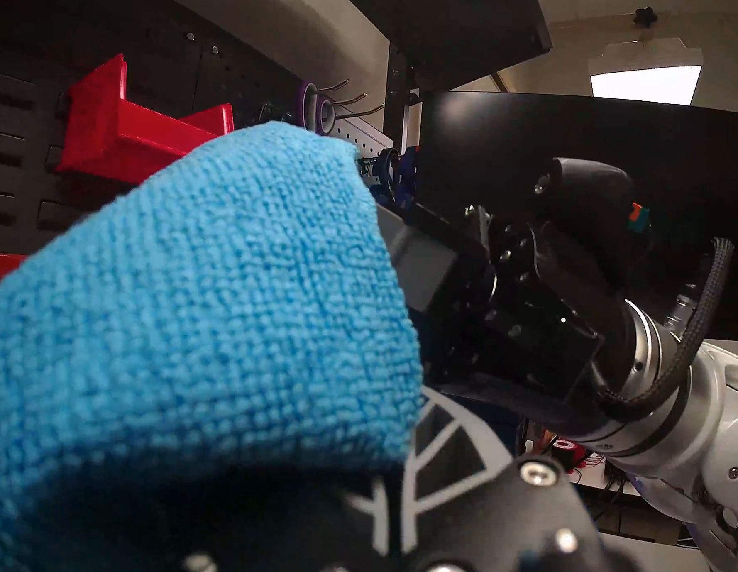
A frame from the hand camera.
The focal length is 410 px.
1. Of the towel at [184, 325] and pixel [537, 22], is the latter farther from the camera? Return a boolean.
True
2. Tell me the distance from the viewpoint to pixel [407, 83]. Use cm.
Roughly 85.2 cm
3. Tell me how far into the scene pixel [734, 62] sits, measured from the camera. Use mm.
Roughly 1700 mm
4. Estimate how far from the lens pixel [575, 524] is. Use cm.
Roughly 6.2 cm
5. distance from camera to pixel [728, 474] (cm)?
Roughly 17.5 cm
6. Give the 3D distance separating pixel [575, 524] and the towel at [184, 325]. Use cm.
Roughly 7.1 cm
